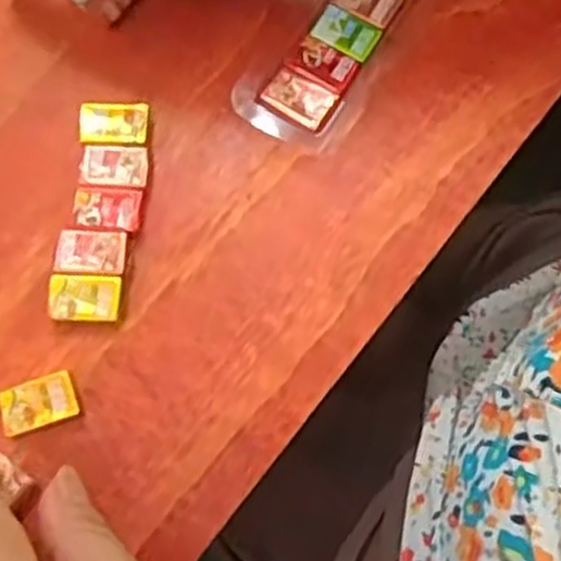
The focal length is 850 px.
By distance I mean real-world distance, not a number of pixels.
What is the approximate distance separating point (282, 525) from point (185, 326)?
0.121 meters

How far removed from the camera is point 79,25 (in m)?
0.343

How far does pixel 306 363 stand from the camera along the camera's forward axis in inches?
12.20

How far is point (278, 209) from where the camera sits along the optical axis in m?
0.324

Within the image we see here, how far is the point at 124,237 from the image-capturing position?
316 mm

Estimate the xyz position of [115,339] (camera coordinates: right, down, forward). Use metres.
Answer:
(-0.060, 0.021, 0.313)

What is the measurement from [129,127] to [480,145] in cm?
13.5

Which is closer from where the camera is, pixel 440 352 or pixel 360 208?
pixel 360 208

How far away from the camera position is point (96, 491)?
11.80 inches

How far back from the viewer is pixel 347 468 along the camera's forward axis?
0.380 m

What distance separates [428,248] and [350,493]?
12.6 centimetres

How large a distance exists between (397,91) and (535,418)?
0.459ft

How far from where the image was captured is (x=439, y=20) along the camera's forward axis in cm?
34.2

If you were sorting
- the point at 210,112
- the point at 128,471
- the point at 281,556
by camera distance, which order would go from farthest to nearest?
the point at 281,556 → the point at 210,112 → the point at 128,471

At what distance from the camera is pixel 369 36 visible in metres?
0.331

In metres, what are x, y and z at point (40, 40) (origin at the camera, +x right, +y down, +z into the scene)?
(-0.097, -0.097, 0.342)

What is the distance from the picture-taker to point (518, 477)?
32.7 cm

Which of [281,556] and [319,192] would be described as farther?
[281,556]

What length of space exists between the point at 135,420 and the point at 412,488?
0.429 feet

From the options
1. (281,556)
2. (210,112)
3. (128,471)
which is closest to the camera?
(128,471)

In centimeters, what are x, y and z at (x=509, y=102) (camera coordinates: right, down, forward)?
(9.1, -7.1, 33.1)

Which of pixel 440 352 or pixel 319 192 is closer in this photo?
pixel 319 192

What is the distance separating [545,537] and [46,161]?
0.237 meters
